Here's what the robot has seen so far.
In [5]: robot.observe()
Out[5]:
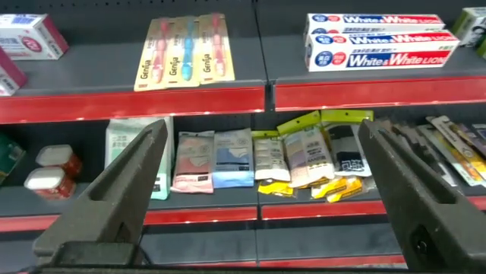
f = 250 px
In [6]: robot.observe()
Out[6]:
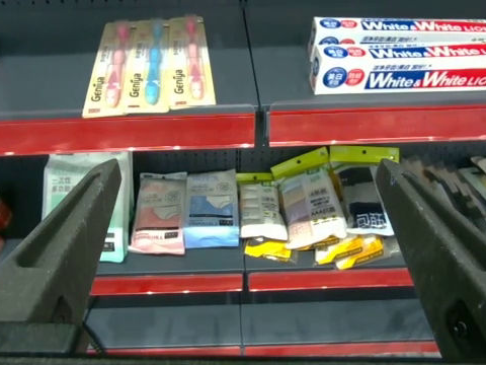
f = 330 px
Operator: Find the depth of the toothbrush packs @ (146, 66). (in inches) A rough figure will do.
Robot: 16 in.
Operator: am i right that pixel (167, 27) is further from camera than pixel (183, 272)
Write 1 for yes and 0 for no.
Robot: 0
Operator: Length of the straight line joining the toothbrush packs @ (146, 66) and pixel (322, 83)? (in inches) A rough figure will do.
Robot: 9 in.
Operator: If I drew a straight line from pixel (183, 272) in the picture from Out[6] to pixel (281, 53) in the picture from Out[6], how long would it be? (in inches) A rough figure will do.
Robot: 18 in.
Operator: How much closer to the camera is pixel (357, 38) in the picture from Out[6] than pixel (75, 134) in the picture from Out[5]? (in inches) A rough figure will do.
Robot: 16 in.
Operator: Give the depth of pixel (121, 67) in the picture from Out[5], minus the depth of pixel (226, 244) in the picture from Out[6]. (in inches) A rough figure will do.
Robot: -12 in.
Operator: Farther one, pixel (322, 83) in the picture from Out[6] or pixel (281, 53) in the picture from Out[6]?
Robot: Pixel (281, 53) in the picture from Out[6].
